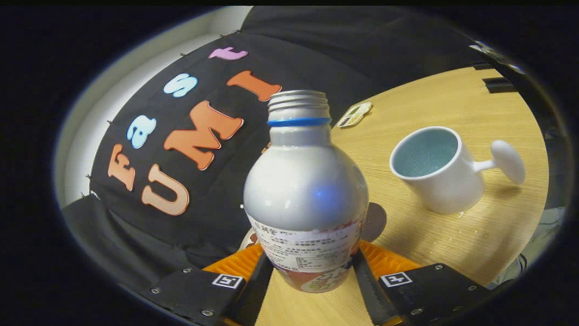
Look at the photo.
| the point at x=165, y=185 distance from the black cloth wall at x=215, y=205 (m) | 0.274 |
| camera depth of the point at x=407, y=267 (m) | 0.068 |
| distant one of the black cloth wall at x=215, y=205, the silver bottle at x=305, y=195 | black cloth wall |
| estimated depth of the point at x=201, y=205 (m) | 0.705 |
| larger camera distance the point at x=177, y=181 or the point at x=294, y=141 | point at x=177, y=181 |
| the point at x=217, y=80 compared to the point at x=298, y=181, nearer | point at x=298, y=181 |
